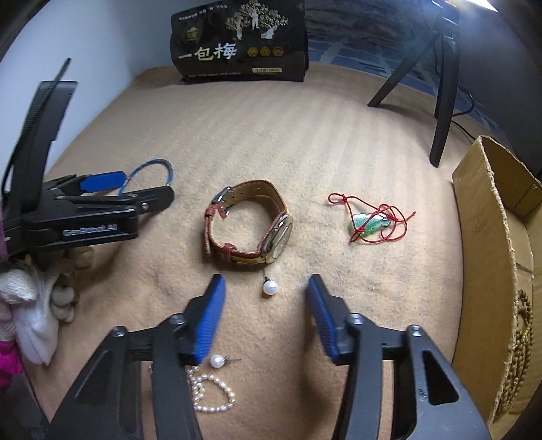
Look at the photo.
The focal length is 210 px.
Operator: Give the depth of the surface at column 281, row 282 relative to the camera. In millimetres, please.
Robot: About 126 mm.
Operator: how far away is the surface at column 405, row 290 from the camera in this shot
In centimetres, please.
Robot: It's 11.3 cm away.
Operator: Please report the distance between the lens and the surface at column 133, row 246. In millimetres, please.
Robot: Approximately 147 mm.
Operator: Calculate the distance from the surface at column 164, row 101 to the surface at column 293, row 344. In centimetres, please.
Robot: I get 38.9 cm.
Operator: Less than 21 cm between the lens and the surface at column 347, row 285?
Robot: Yep.
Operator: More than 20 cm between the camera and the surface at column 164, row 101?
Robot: Yep.
